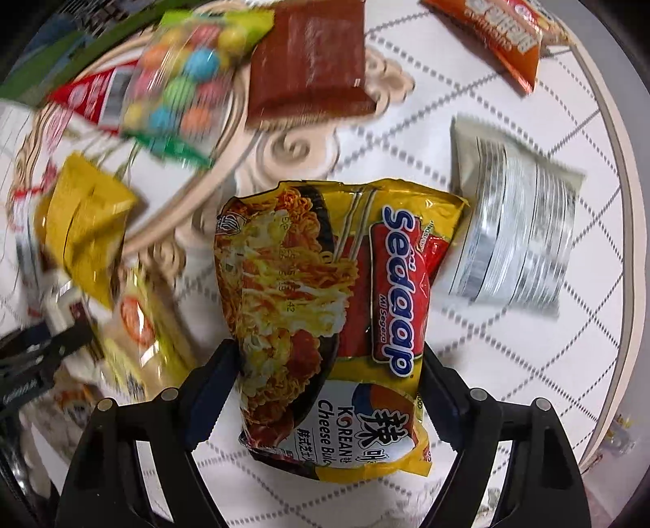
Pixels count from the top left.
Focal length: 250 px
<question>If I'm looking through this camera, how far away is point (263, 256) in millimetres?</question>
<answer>87 millimetres.</answer>
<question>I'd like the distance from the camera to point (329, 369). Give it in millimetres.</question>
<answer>81 millimetres.</answer>
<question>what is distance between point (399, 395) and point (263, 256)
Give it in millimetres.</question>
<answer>68 millimetres.</answer>
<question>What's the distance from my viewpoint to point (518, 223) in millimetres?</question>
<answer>83 millimetres.</answer>
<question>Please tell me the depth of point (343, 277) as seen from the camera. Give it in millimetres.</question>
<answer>83 millimetres.</answer>
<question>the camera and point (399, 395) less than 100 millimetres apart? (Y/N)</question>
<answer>Y.</answer>
